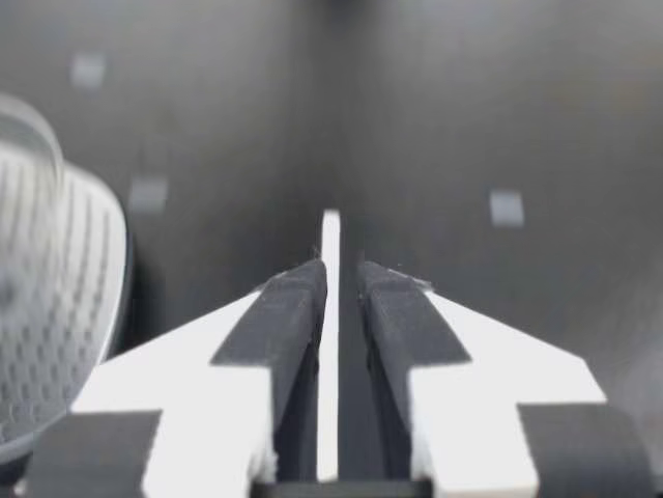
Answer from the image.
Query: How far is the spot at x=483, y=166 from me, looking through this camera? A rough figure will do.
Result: 408 millimetres
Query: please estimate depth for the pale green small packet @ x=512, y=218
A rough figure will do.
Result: Can't see any pale green small packet
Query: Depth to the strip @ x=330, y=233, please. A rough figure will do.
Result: 376 millimetres
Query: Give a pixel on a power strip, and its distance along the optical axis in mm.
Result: Not visible
